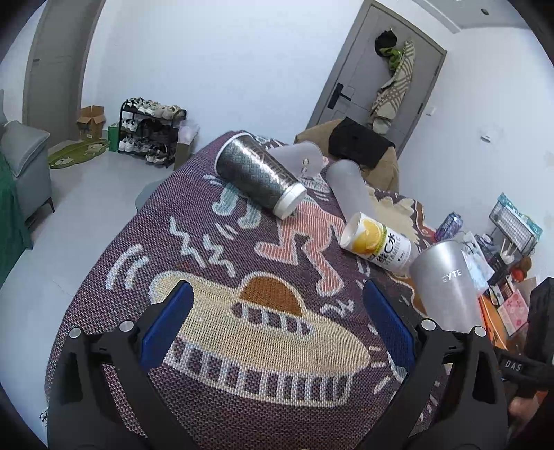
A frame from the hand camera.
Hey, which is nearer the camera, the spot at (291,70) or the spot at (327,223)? the spot at (327,223)
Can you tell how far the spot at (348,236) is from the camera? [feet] 1.0 ft
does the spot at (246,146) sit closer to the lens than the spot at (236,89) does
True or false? true
